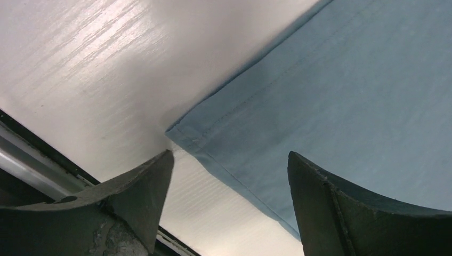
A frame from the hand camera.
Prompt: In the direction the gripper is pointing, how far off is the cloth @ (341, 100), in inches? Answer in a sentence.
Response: Moving straight along its axis, the tool tip reaches the level of the cloth @ (341, 100) after 1.4 in.

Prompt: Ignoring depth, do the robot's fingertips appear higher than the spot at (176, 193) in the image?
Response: Yes.

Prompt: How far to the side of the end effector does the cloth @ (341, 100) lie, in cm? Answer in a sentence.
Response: Centering the tool tip on the cloth @ (341, 100) calls for a sideways translation of 7.9 cm right.

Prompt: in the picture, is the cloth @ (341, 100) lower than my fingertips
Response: No.

